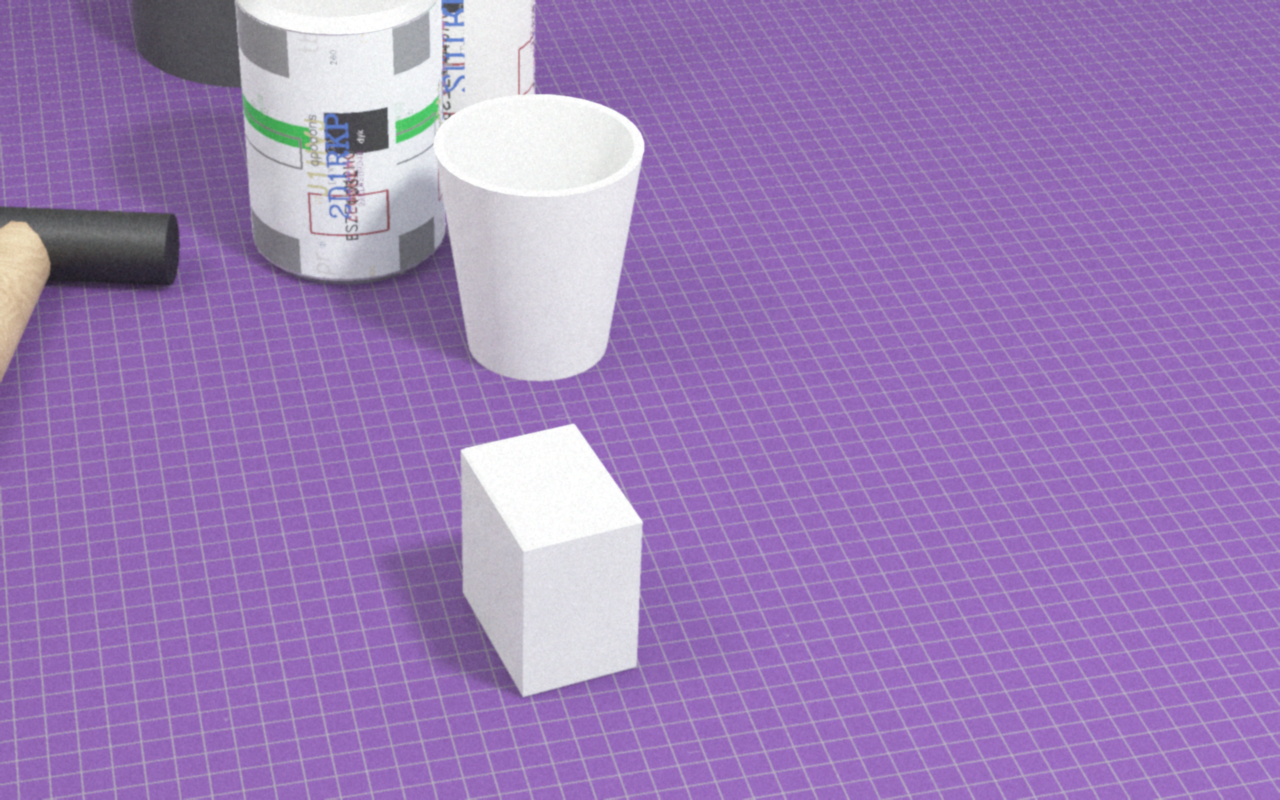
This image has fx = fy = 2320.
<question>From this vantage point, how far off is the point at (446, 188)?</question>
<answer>The depth is 79.3 cm.</answer>
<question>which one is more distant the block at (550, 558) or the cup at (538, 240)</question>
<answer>The farther one is the cup.</answer>
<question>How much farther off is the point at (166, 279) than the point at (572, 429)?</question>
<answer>The gap is 15.5 cm.</answer>
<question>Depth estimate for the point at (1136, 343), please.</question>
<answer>About 86.0 cm from the camera.</answer>
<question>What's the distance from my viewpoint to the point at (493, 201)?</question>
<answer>77.7 cm or so.</answer>
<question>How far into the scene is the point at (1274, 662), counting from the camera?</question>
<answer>The point at (1274, 662) sits about 71.5 cm away.</answer>
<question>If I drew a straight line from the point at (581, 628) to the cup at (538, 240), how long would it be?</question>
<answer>About 15.8 cm.</answer>
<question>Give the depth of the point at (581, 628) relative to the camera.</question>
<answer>It's roughly 68.4 cm from the lens.</answer>
